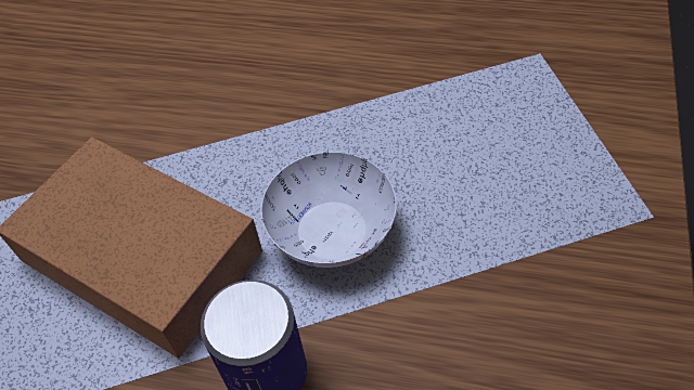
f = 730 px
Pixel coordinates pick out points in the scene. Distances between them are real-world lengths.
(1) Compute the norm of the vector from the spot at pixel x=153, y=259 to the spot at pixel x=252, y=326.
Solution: 5.9 inches
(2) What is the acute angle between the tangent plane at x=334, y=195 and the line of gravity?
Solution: 48 degrees
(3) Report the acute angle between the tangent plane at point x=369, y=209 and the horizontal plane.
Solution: 44 degrees
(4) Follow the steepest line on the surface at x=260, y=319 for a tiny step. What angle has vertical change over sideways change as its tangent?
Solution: 0 degrees
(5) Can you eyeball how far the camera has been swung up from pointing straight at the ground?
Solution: 36 degrees
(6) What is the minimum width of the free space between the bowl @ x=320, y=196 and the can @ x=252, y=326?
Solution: 2.2 inches
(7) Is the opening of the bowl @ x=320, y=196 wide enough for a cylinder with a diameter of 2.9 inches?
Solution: yes
